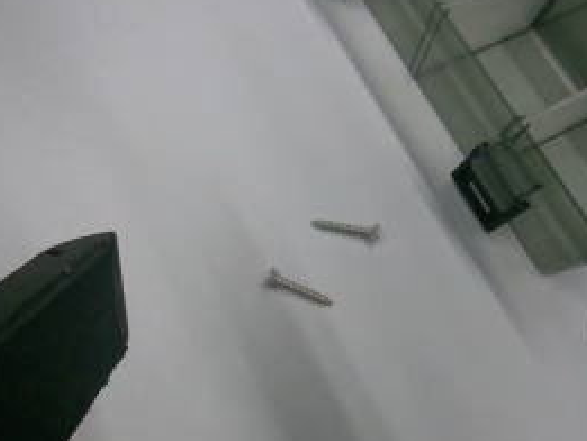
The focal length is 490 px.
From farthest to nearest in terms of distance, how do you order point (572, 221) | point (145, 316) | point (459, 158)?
1. point (459, 158)
2. point (145, 316)
3. point (572, 221)

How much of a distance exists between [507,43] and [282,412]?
179 millimetres

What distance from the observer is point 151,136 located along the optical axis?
192mm

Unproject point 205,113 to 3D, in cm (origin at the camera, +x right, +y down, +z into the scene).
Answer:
(-3.4, -4.2, 19.5)

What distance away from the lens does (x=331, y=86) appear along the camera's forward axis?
0.20 m

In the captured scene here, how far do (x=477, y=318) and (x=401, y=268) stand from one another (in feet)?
0.11

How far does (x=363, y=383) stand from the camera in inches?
6.54

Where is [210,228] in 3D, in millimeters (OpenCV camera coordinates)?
(-30, 3, 181)

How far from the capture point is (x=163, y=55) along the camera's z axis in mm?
203

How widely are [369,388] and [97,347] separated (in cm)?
11.2

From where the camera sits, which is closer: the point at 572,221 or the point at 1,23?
the point at 572,221

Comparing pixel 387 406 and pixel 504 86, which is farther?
pixel 504 86

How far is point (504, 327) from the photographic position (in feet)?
0.57

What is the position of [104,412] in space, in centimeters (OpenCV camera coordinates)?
(-6.1, 6.2, 16.1)

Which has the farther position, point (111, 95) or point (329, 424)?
point (111, 95)

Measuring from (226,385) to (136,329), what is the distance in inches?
1.43

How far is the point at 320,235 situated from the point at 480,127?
2.72 inches

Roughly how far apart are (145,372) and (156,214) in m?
0.06

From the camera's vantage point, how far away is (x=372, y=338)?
0.560ft

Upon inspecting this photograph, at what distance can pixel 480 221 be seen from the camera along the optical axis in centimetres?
18.4

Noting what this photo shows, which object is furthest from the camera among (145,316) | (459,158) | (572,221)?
(459,158)

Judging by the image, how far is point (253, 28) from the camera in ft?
0.69

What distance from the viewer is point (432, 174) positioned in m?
0.19
